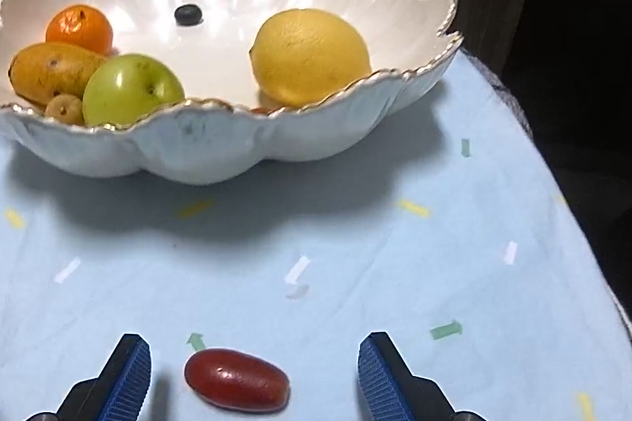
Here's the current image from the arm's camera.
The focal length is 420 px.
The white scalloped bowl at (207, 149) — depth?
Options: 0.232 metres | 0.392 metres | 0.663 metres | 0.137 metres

0.137 metres

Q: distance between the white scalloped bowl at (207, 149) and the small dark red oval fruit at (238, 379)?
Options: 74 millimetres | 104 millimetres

74 millimetres

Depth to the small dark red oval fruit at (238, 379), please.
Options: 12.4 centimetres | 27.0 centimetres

12.4 centimetres

